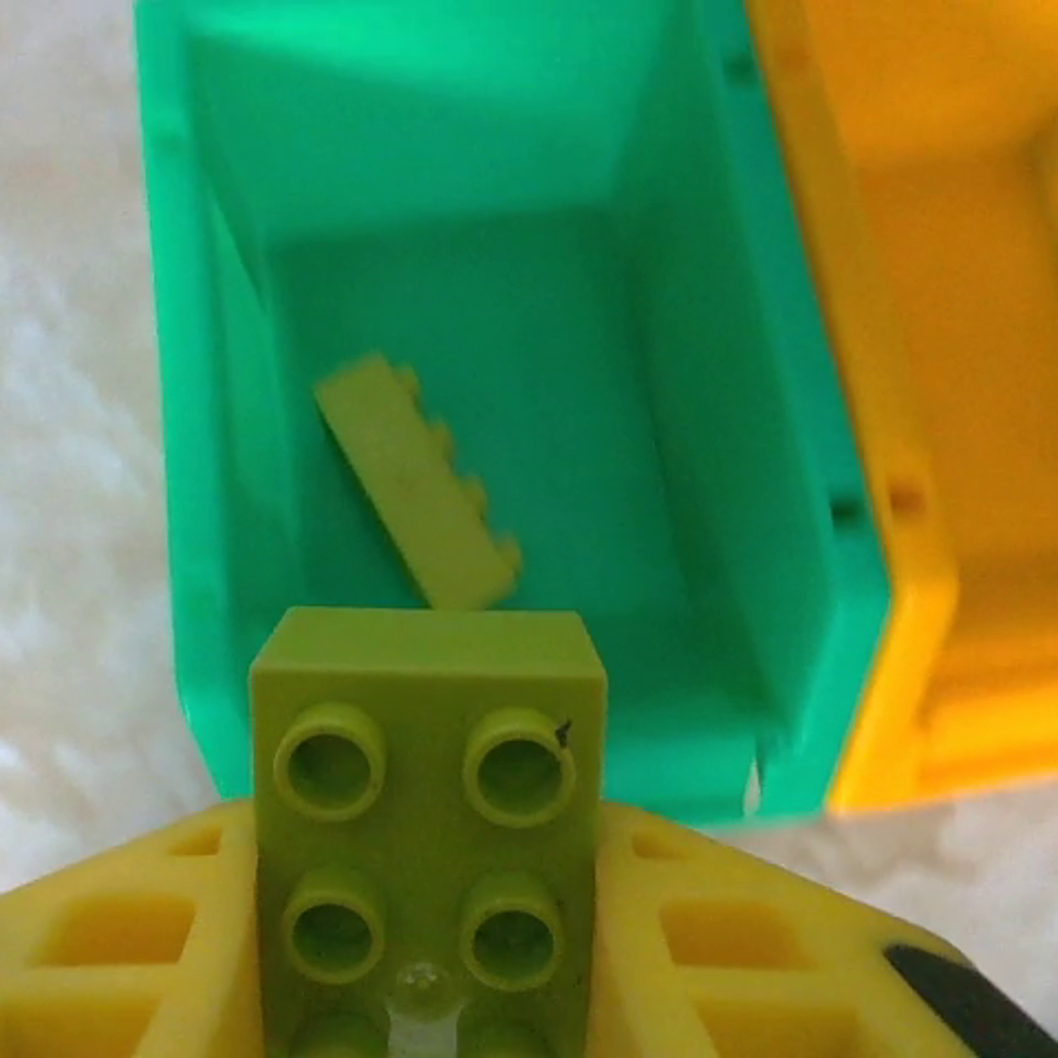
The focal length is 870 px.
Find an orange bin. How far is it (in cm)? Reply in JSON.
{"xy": [957, 133], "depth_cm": 23.7}
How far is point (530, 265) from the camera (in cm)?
24.1
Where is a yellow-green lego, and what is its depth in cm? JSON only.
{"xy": [428, 739], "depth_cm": 7.0}
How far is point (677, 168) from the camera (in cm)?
18.8
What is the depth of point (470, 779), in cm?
6.8
